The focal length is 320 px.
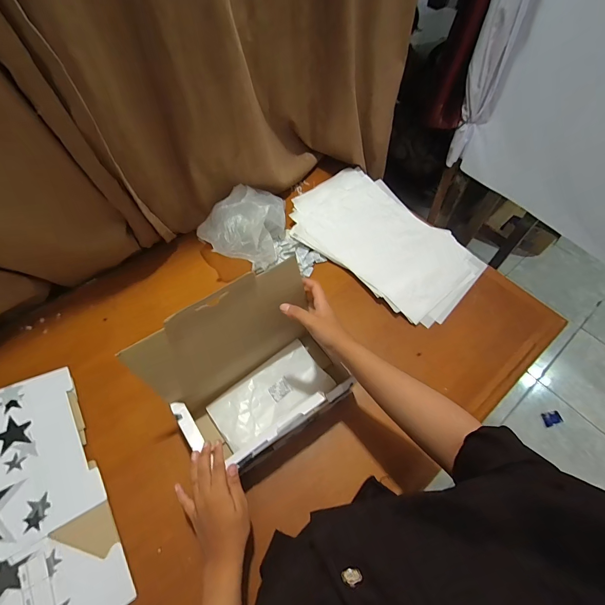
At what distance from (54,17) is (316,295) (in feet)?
1.588

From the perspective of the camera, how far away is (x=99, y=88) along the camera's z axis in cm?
47.1

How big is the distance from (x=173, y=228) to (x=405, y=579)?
2.610ft

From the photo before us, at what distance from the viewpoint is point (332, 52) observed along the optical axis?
648 millimetres

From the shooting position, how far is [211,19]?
1.502 feet

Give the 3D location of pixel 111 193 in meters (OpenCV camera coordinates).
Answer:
(-0.354, -0.202, 0.590)

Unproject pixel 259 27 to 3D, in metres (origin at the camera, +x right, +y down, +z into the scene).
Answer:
(-0.079, -0.508, 0.590)

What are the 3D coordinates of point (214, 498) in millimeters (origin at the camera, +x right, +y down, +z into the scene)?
(-120, 266, 433)

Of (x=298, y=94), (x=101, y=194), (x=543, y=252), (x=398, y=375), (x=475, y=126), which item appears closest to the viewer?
(x=398, y=375)

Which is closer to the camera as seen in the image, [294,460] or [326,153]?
[294,460]

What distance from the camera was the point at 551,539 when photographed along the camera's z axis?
0.198 m

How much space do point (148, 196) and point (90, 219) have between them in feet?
0.381

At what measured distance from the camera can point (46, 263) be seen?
651mm

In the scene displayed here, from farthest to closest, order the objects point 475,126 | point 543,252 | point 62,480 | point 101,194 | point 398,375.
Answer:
point 543,252 → point 475,126 → point 101,194 → point 62,480 → point 398,375

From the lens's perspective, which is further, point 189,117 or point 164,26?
point 189,117

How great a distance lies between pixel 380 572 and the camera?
0.770 ft

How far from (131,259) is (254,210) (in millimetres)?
351

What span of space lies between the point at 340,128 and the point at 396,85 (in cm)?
16.3

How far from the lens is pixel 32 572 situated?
45.4 centimetres

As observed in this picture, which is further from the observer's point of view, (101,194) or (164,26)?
(101,194)

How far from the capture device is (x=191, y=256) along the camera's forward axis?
79.0 centimetres

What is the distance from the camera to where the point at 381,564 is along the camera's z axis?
0.786 feet

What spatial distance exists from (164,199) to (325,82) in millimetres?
443
